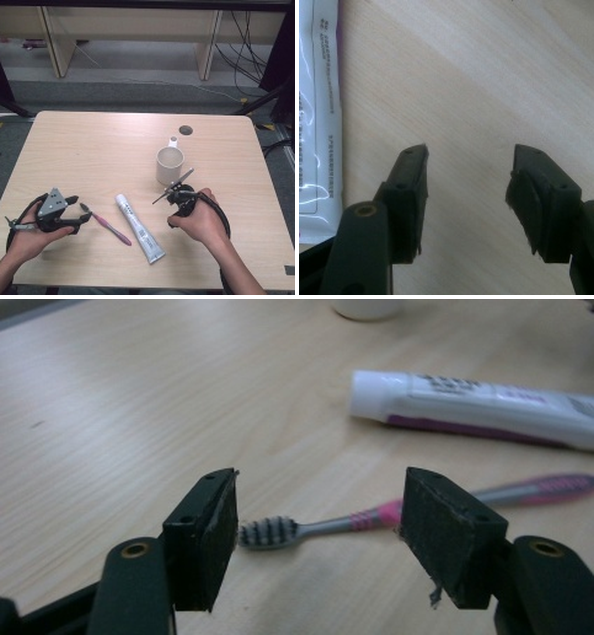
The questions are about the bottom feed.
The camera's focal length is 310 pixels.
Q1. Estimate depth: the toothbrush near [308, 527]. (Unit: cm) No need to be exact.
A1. 15 centimeters

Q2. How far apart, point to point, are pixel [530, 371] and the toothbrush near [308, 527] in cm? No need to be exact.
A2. 20 centimeters

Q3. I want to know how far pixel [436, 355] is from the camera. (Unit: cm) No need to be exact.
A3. 24 centimeters

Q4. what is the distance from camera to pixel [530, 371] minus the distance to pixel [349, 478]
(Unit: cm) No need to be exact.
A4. 5 centimeters

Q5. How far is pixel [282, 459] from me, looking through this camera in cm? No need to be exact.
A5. 18 centimeters

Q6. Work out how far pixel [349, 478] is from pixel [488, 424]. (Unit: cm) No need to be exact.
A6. 8 centimeters

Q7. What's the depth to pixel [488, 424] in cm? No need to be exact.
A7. 17 centimeters

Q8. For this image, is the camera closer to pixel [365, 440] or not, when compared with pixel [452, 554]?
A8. no

